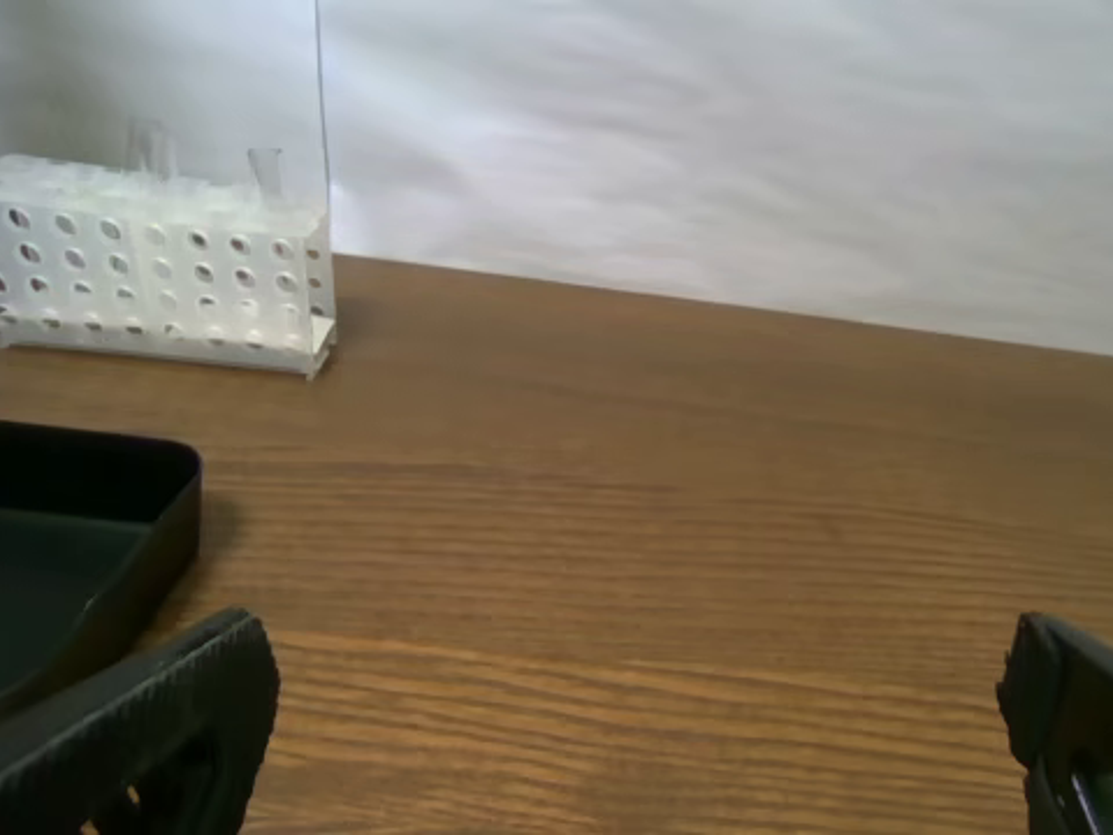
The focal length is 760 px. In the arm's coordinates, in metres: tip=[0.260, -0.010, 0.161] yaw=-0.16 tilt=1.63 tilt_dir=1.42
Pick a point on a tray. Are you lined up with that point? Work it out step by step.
Tray: pixel (26, 557)
Where the gripper would land, going straight down: below the picture
Offset right in the picture ≈ -0.239 m
Offset up in the picture ≈ 0.148 m
Picture right, in the arm's axes = (cos(yaw), sin(yaw)) = (cos(-0.16), sin(-0.16)) = (0.987, -0.159)
Picture up, in the arm's axes = (-sin(yaw), cos(yaw)) = (0.159, 0.987)
Move = offset right × picture right + offset up × picture up = -0.239 × (0.987, -0.159) + 0.148 × (0.159, 0.987) = (-0.212, 0.184) m
Goal = tip + move = (0.260, -0.010) + (-0.212, 0.184) = (0.048, 0.174) m
Length of the move = √((-0.212)² + 0.184²) = 0.281 m
Lined up (within 0.02 m)? 0.281 ≥ 0.02, so no
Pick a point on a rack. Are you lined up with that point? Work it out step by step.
Rack: pixel (144, 270)
Where the gripper would land, going straight down: below the picture
Offset right in the picture ≈ -0.281 m
Offset up in the picture ≈ 0.310 m
Picture right, in the arm's axes = (cos(yaw), sin(yaw)) = (cos(-0.16), sin(-0.16)) = (0.987, -0.159)
Picture up, in the arm's axes = (-sin(yaw), cos(yaw)) = (0.159, 0.987)
Move = offset right × picture right + offset up × picture up = -0.281 × (0.987, -0.159) + 0.310 × (0.159, 0.987) = (-0.228, 0.351) m
Goal = tip + move = (0.260, -0.010) + (-0.228, 0.351) = (0.032, 0.341) m
Length of the move = √((-0.228)² + 0.351²) = 0.419 m
Lined up (within 0.02 m)? 0.419 ≥ 0.02, so no
